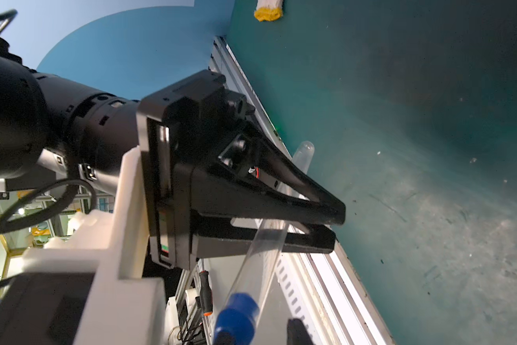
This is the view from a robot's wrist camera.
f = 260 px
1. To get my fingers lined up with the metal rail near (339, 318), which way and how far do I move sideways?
right: 9.0 centimetres
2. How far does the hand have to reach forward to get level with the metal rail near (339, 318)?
about 13.7 centimetres
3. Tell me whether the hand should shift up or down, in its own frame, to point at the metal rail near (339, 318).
down
